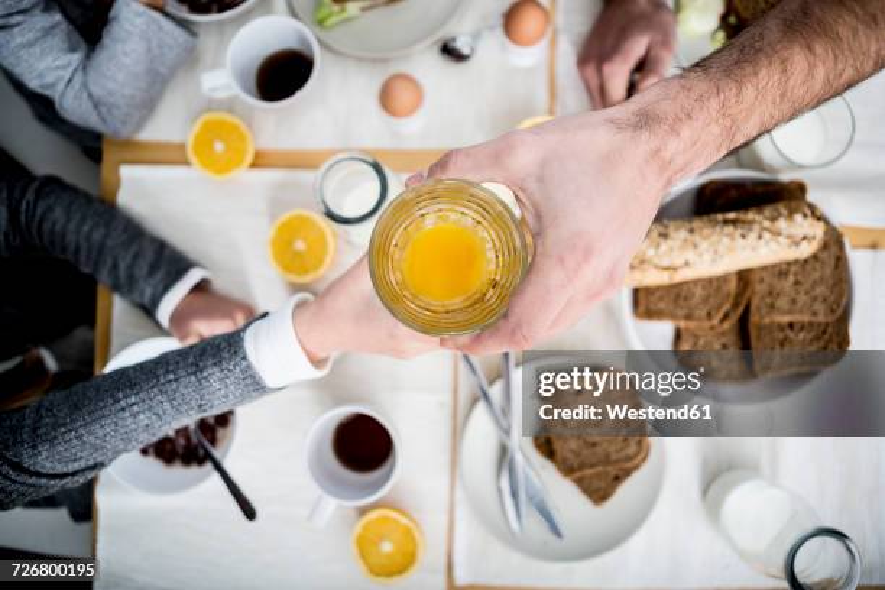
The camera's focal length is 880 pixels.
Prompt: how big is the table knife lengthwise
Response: The physical length of the table knife comes to roughly 19.6 cm.

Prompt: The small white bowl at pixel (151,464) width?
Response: Width-wise, the small white bowl at pixel (151,464) comes in at 14.8 cm.

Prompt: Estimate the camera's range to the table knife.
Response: The camera is separated from the table knife by 84.8 cm.

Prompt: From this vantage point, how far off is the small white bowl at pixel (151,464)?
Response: The camera is separated from the small white bowl at pixel (151,464) by 86.4 cm.

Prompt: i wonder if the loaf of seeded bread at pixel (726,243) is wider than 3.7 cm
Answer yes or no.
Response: yes

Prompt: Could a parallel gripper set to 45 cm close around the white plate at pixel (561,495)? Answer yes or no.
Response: yes

